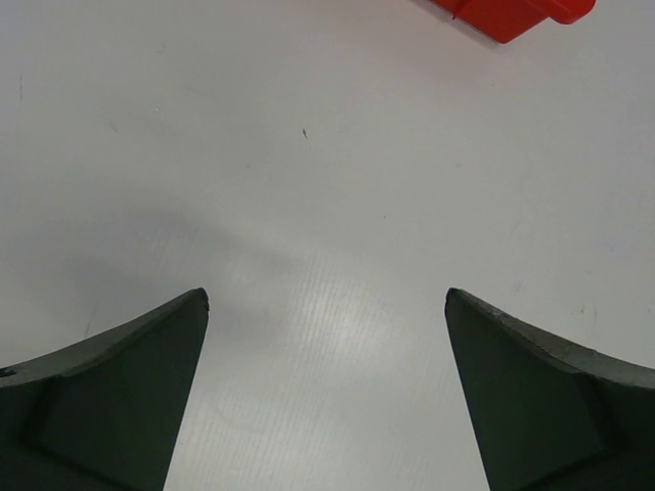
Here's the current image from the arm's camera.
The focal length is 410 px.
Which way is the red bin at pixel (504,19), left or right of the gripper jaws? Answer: Easy: right.
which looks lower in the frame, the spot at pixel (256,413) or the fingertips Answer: In the frame, the spot at pixel (256,413) appears lower than the fingertips.
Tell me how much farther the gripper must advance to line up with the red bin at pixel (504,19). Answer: Approximately 26.7 cm.
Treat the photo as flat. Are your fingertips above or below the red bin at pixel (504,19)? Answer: The fingertips appear below the red bin at pixel (504,19) in the photo.
